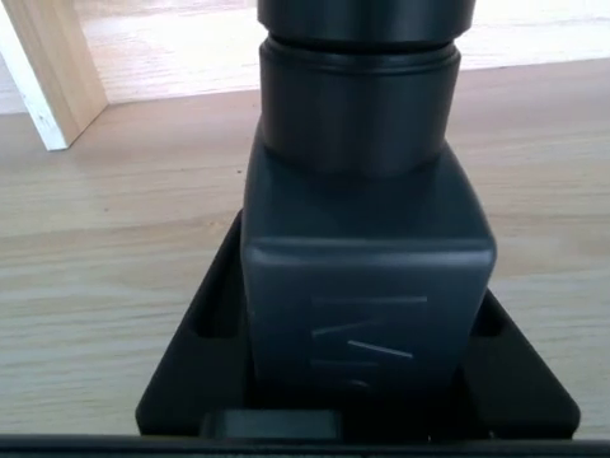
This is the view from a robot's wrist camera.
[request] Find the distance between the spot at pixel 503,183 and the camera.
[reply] Maybe 24.8 centimeters.
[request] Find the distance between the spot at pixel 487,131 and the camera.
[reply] Maybe 30.1 centimeters.
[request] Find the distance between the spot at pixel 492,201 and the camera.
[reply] Maybe 23.4 centimeters.
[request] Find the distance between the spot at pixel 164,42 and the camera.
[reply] Maybe 40.1 centimeters.
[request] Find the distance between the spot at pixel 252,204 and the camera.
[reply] Maybe 6.7 centimeters.
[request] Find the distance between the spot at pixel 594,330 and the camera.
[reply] Maybe 16.3 centimeters.
